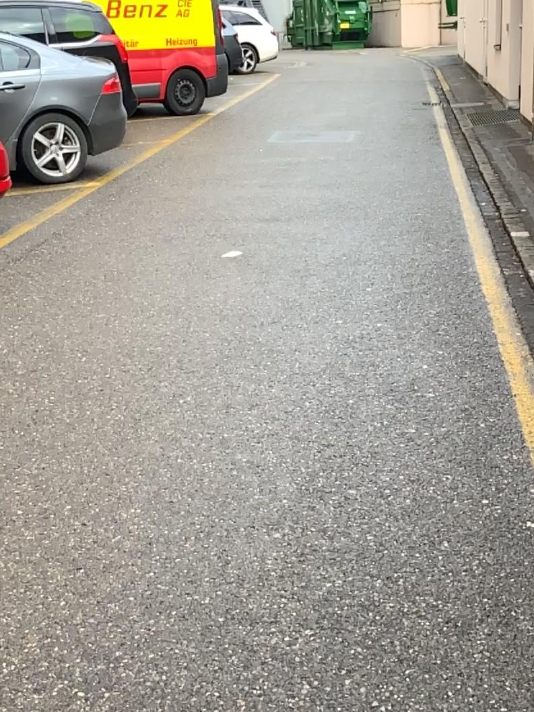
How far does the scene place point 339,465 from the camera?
3.77 metres

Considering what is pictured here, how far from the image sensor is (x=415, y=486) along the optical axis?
11.8 ft

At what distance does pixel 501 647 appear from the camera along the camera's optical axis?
2.66 m

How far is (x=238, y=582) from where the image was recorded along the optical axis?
3.02 metres

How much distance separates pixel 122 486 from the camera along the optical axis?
3.67 meters

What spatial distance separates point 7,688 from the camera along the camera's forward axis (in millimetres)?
2583

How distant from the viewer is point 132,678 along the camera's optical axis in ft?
8.52

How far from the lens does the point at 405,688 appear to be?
99.0 inches

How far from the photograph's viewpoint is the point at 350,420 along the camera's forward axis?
417 cm

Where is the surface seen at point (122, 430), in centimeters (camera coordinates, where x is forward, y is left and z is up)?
(415, 55, -29)
